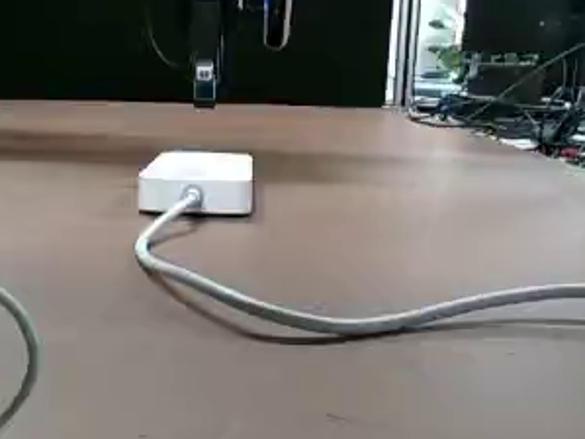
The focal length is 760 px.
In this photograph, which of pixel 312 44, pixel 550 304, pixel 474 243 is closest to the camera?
pixel 550 304

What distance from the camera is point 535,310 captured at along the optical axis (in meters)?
0.386

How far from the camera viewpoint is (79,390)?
267mm

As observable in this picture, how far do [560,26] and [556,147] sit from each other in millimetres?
766

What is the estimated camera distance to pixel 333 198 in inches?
26.59

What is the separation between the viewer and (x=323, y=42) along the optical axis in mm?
1887

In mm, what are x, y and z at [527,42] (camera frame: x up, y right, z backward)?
(402, 534, -1807)

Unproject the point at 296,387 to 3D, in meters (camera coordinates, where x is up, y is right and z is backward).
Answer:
(-0.063, 0.001, -0.280)

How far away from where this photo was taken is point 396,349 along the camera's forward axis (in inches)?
12.77

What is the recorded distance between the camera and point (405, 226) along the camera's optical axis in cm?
56.8

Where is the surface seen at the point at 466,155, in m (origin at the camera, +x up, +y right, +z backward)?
(0.084, 0.232, -1.044)

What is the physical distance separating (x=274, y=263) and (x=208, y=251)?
46 millimetres

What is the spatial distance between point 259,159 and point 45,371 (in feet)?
2.123

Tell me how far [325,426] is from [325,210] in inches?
14.57

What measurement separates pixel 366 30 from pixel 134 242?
4.972ft

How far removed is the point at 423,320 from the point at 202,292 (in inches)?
4.43

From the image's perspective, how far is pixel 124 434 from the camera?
0.781 ft

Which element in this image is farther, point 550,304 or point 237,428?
point 550,304

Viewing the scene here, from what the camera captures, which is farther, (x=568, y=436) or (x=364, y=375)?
(x=364, y=375)

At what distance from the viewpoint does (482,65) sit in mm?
1852

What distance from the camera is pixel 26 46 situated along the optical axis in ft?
6.021

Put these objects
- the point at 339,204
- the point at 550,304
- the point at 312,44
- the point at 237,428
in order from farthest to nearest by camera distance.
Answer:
the point at 312,44 → the point at 339,204 → the point at 550,304 → the point at 237,428
